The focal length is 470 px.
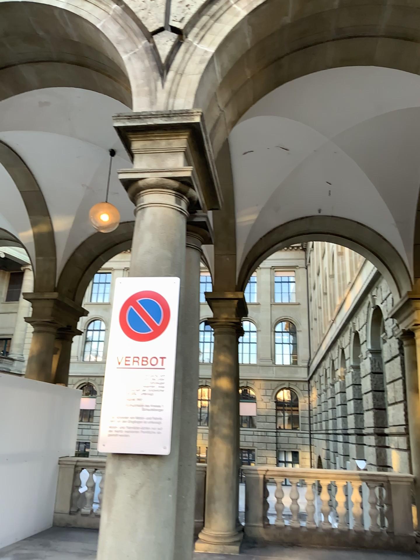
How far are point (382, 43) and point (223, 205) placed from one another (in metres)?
2.01

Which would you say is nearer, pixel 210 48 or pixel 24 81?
pixel 210 48

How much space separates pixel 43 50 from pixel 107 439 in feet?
11.8

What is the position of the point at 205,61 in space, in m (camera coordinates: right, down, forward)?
(-0.03, -1.58, 3.46)

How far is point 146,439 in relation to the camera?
100.0 inches

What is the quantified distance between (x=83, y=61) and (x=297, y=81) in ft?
6.72

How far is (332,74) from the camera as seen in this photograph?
4.49 meters

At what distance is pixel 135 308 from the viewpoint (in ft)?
9.04

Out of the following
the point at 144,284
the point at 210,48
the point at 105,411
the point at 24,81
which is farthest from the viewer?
the point at 24,81

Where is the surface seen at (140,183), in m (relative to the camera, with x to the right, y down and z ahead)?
(-0.46, -0.60, 3.08)

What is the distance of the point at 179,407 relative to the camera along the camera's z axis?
10.7ft

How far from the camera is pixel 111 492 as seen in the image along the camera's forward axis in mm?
2428

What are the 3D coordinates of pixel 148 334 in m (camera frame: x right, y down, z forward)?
(-0.35, 0.35, 2.72)

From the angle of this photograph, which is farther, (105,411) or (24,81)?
(24,81)

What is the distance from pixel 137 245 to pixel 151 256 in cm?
11

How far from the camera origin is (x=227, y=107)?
413 centimetres

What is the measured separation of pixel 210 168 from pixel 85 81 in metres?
1.78

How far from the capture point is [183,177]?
121 inches

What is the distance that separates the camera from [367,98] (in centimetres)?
472

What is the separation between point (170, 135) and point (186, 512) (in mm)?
2605

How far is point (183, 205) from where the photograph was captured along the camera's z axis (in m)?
3.15

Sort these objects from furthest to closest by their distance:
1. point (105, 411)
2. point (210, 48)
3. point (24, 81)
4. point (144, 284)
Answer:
1. point (24, 81)
2. point (210, 48)
3. point (144, 284)
4. point (105, 411)
